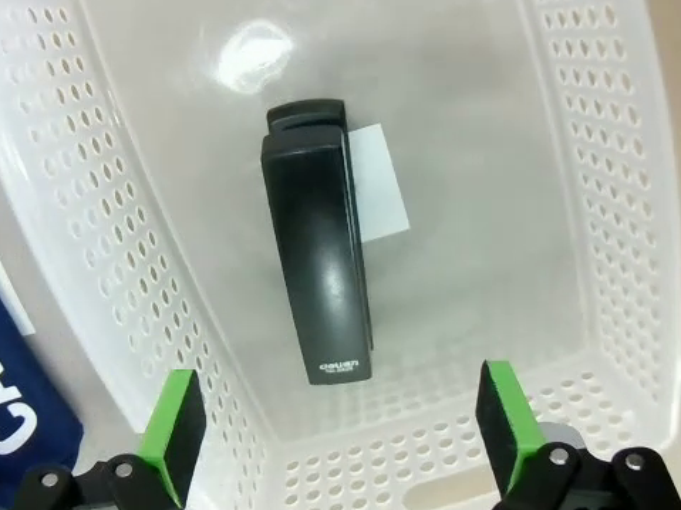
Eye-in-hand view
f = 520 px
Query: I wonder if the surface at [351, 111] is further away from the camera than the surface at [306, 230]. Write 1 for yes and 0 for no.
Result: 1
Query: What is the depth value of the surface at [425, 245], in cm? Round it.
Result: 23 centimeters
Query: From the surface at [122, 30], how far is the surface at [262, 105], in cm? Round it.
Result: 7 centimeters
Query: Please determine whether the surface at [502, 284] is closer to the camera than the surface at [122, 30]. Write 1 for yes and 0 for no.
Result: 0
Query: What depth would a depth sensor at the camera report for the surface at [262, 105], in cm? Round it.
Result: 21 centimeters
